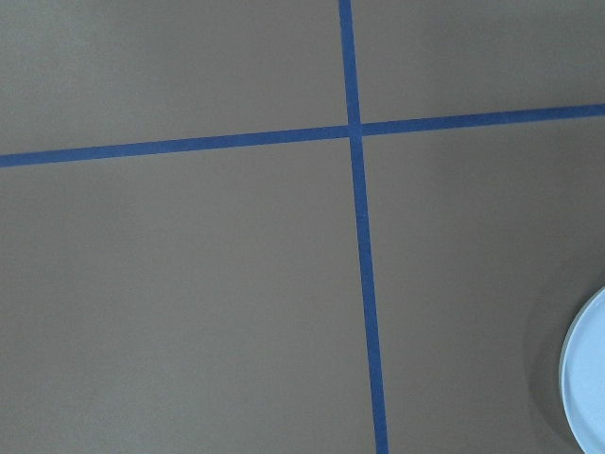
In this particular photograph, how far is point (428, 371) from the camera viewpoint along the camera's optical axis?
0.350m

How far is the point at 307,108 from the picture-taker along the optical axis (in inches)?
13.85

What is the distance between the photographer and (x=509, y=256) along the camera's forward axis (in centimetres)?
34.7

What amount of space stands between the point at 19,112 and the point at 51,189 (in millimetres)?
69

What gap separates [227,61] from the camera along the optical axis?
353 millimetres

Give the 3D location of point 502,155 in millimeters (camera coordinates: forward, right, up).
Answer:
(348, 158, 59)

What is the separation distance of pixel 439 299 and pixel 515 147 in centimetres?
13.5

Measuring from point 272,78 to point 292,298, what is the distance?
6.98 inches

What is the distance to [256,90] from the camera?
35.3 centimetres

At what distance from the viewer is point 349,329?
0.352 m

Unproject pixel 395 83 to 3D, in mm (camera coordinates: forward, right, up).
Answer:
(350, 74, 116)

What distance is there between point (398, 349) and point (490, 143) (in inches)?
7.05

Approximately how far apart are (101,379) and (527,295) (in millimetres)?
348

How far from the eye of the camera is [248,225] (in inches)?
13.92

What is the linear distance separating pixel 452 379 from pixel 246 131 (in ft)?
0.844

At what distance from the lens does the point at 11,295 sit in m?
0.359

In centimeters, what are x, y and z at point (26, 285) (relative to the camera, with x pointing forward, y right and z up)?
(35.8, -22.5, -4.5)

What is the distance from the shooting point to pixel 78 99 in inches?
14.03
